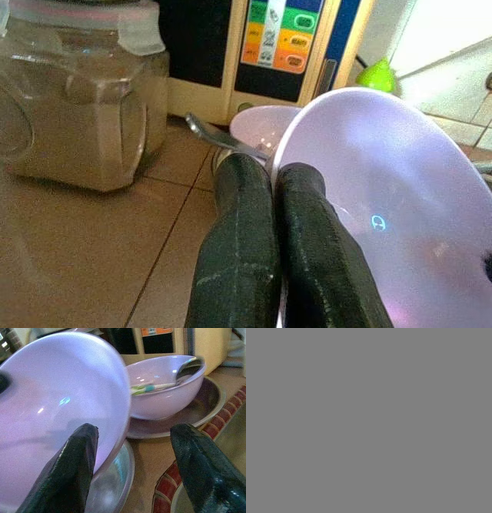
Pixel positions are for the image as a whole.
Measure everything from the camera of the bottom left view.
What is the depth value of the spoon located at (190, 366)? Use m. ~0.225 m
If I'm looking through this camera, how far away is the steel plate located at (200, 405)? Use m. ~0.213 m
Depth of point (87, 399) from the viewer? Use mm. ~153 mm
